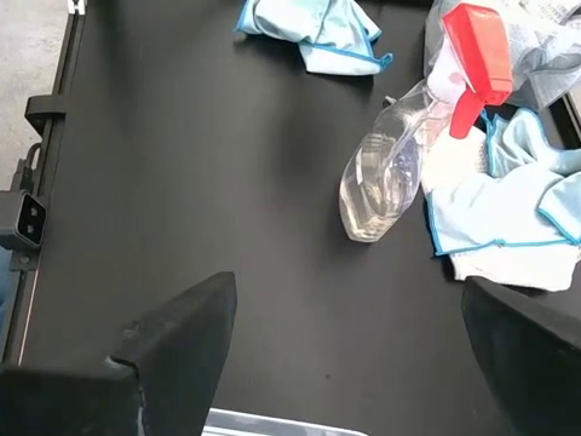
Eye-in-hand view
Input: Could you tell me how far apart pixel (65, 245) and pixel (333, 344) really are?
Options: 29.4 centimeters | 8.0 centimeters | 4.2 centimeters | 15.3 centimeters
Output: 29.4 centimeters
Input: Could you tell me how far apart pixel (39, 33) and pixel (228, 99) really are?
Options: 94.0 centimeters | 222.9 centimeters | 343.1 centimeters | 144.7 centimeters
Output: 144.7 centimeters
Input: Could you tell me how far apart pixel (506, 128) and pixel (33, 35) really are?
Options: 73.9 centimeters | 112.3 centimeters | 170.7 centimeters | 259.6 centimeters
Output: 170.7 centimeters
